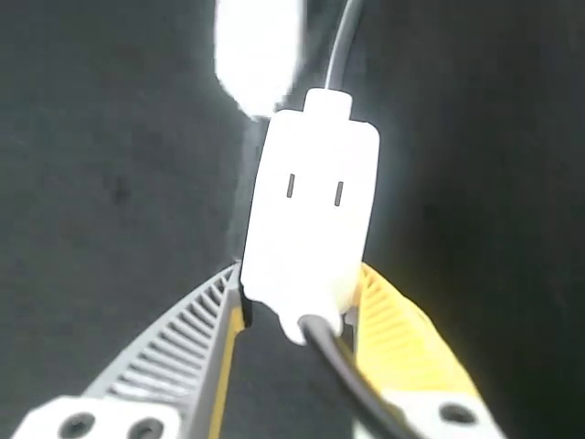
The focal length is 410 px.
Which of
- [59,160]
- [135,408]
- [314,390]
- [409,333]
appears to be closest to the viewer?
[135,408]

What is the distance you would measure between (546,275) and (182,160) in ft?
0.517

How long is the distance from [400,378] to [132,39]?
191 millimetres

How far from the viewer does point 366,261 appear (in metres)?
0.171

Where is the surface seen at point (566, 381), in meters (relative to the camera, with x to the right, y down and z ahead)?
(0.106, 0.062, 0.155)

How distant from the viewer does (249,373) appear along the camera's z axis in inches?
6.68

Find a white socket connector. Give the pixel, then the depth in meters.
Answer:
[310,219], 0.109 meters

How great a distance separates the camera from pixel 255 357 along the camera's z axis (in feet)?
0.560

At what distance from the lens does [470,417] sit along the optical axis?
7.2cm

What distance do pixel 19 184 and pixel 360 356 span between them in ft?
0.598

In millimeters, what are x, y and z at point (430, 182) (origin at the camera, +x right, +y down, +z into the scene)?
(62, -13, 173)

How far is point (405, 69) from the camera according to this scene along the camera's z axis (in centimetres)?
18.2

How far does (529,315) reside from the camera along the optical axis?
160 mm

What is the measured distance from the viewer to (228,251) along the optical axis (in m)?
0.179

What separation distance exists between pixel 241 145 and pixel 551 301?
5.50 inches

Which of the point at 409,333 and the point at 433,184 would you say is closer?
the point at 409,333

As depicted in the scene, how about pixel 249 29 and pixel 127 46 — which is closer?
pixel 249 29

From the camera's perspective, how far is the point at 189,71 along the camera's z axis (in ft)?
0.638
